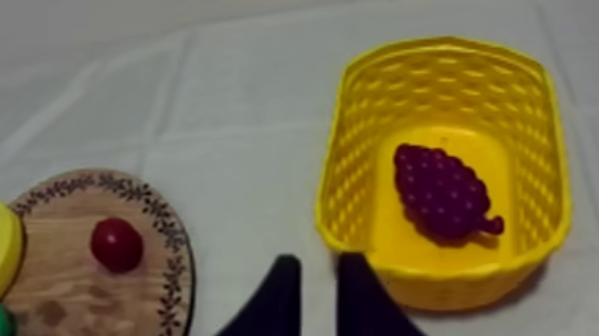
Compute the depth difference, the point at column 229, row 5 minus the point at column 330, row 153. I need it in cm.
about 28 cm
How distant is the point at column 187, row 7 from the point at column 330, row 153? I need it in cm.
about 39 cm
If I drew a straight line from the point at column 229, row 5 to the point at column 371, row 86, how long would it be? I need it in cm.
about 30 cm
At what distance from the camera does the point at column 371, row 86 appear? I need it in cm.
about 45 cm
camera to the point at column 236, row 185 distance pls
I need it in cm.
about 51 cm
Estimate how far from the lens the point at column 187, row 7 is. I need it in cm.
about 66 cm
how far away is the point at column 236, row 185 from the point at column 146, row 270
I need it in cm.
about 12 cm
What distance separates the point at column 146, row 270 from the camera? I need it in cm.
about 46 cm
